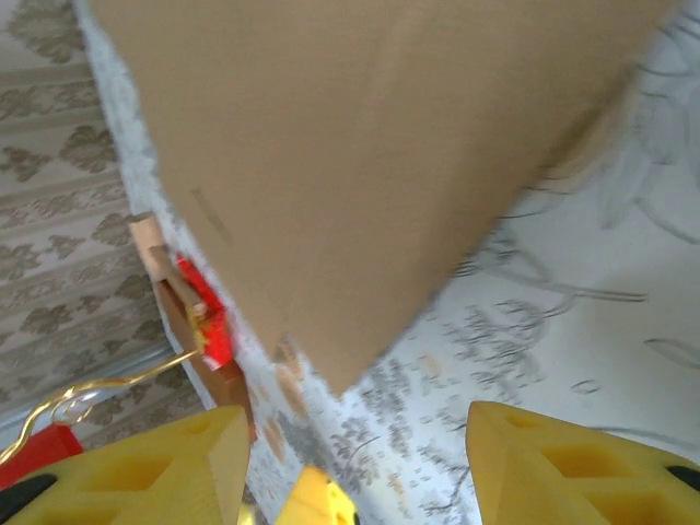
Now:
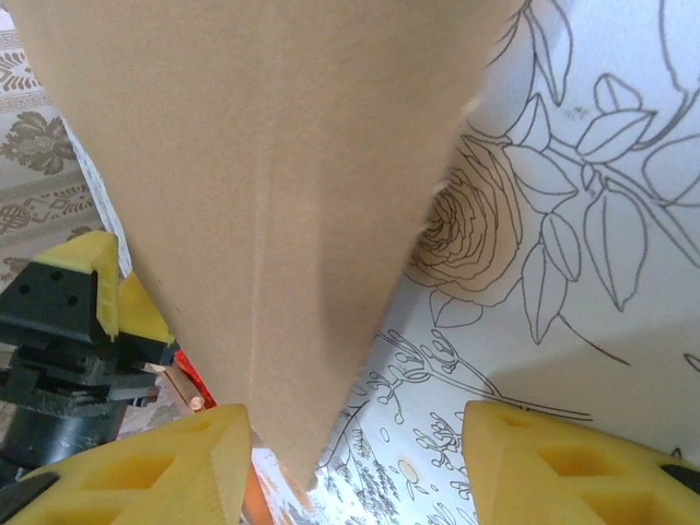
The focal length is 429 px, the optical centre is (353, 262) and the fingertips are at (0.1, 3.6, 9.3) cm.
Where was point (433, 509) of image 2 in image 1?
[445, 402]
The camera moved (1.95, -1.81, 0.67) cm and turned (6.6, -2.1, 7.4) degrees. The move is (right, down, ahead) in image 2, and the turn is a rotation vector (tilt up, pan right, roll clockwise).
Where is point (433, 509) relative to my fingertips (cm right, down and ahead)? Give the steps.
Same point in image 1: (445, 402)
Lens distortion: small
Corrected for the turn = (445, 402) rotated by (-6.6, 2.1, -7.4) degrees = (488, 446)
Shift in y = 446 - 509 = -63 px
Pixels from centre = 446 - 262 = 184 px
Depth = (focal length * move down - pixels from centre * move ahead) / shift = (429 * (-1.81) - 184 * 0.67) / (-63) = (-776.49 - 123.28) / (-63) = -899.77 / (-63) = 14.3 cm
Right of the camera = (x - centre x) * depth / focal length = (433 - 353) * 14.3 / 429 = 2.7 cm
Down from the camera = (y - centre y) * depth / focal length = (509 - 262) * 14.3 / 429 = 8.2 cm
Offset = (right, down, depth) - fingertips = (2.7, 8.2, 14.3) - (0.1, 3.6, 9.3) = (2.6, 4.6, 5.0) cm
Between the fingers? no
